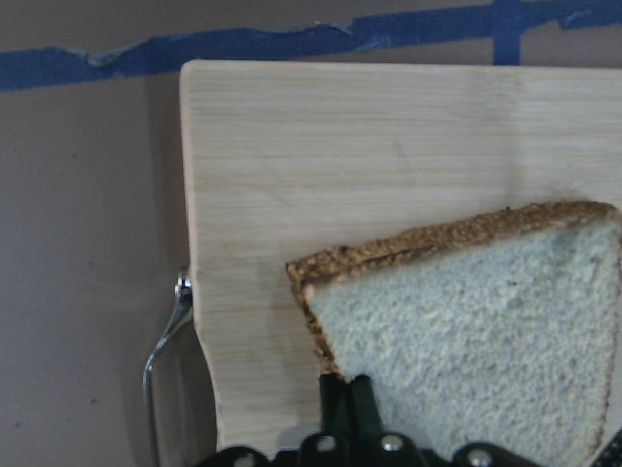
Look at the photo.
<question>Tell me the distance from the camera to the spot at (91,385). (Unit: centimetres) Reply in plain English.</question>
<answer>It's 16.4 cm away.</answer>
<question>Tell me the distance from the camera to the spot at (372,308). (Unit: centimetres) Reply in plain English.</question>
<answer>It's 14.1 cm away.</answer>
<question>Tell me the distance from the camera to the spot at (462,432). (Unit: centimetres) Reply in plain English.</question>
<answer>It's 16.2 cm away.</answer>
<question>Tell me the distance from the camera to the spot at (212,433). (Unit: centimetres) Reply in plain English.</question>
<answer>It's 17.8 cm away.</answer>
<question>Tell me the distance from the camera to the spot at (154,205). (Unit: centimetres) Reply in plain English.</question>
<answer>It's 14.9 cm away.</answer>
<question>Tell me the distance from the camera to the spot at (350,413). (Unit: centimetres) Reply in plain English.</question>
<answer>It's 13.1 cm away.</answer>
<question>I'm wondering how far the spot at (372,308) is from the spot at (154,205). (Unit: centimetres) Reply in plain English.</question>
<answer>7.6 cm or so.</answer>
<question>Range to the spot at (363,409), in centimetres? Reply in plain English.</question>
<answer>It's about 13.2 cm away.</answer>
